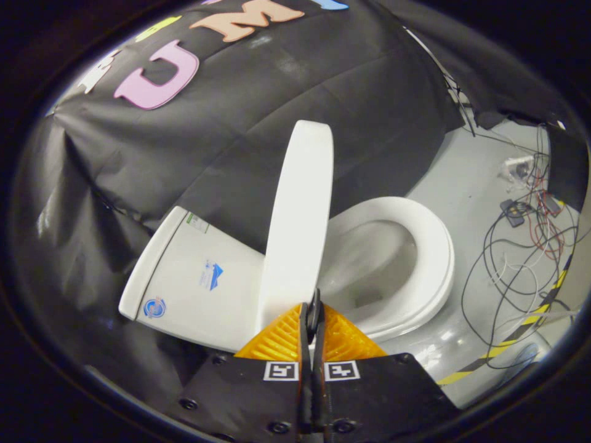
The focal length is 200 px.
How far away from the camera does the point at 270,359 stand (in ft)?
0.238

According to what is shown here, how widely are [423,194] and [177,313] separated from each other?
0.944m

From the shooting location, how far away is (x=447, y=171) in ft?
2.268

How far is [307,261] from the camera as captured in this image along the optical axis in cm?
12.5

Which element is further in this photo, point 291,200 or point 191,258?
point 191,258

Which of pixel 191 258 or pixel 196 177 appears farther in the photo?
pixel 196 177

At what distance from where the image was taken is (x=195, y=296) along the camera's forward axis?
35.9 centimetres

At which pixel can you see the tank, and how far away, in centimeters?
(193, 276), 38.4 centimeters

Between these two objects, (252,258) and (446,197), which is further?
(446,197)

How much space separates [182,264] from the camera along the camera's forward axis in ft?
1.245

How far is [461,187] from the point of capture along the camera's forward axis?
23.66 inches

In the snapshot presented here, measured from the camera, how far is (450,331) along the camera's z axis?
1.146 ft

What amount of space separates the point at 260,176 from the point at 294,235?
56.7cm

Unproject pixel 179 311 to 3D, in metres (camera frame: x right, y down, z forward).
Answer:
(-0.233, 0.195, 0.310)

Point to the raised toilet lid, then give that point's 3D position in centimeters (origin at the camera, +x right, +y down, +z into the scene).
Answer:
(298,221), at (0.2, 0.0, 12.6)

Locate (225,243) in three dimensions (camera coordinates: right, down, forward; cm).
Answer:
(-18.8, 6.5, 51.6)

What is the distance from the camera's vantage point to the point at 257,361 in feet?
0.210

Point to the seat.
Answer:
(427, 258)

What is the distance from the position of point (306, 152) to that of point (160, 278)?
0.377m

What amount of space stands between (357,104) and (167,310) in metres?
0.834
